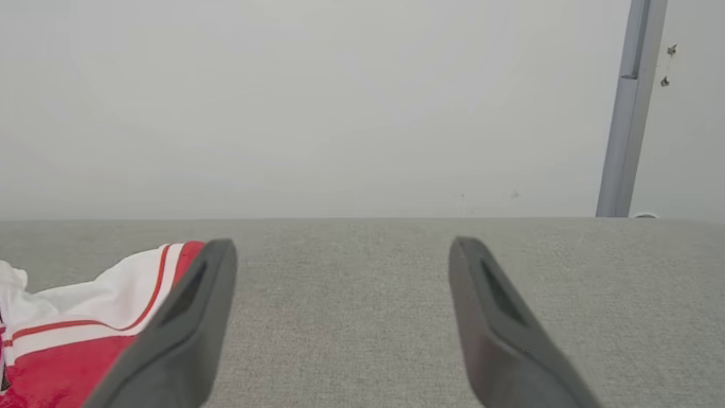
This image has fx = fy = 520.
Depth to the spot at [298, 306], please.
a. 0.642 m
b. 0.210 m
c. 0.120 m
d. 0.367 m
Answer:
d
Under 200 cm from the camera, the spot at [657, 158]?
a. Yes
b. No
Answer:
a
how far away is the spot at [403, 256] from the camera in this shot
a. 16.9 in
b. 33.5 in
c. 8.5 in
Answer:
a
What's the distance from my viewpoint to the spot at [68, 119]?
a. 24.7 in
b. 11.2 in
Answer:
a
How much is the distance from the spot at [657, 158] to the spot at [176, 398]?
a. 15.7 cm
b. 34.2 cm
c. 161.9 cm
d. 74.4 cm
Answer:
d
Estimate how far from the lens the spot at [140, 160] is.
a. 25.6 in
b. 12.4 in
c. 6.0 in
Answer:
a
